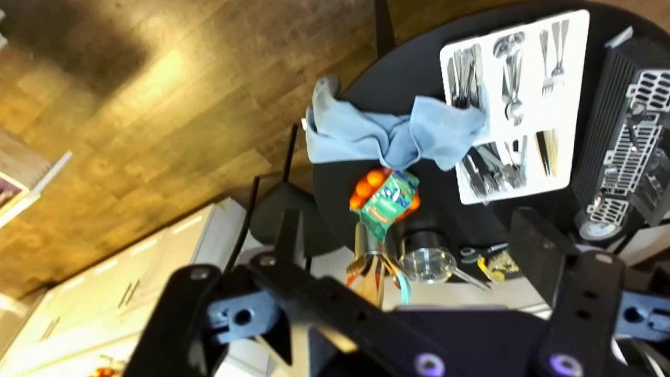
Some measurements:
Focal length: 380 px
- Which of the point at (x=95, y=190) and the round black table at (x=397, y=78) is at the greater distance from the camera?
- The point at (x=95, y=190)
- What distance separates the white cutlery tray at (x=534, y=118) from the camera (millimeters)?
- ~630 mm
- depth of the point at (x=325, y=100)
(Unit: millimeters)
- ~655 mm
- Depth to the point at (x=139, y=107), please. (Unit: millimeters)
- ~1914 mm
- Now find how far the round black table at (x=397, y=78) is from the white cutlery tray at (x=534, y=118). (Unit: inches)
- ~9.2 in
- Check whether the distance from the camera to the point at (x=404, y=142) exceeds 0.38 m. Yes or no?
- Yes
